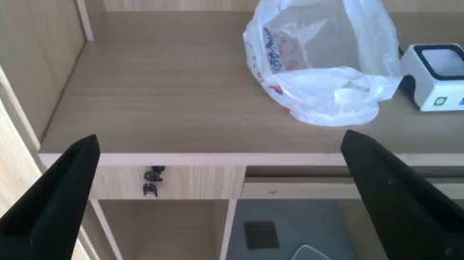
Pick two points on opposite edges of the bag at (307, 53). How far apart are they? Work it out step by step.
Actual size ≈ 23.6 cm
Edges: (246, 53), (397, 53)
Size in the image = 397 - 246 = 151 px
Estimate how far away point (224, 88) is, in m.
0.56
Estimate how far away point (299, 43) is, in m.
0.65
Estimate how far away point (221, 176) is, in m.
0.53
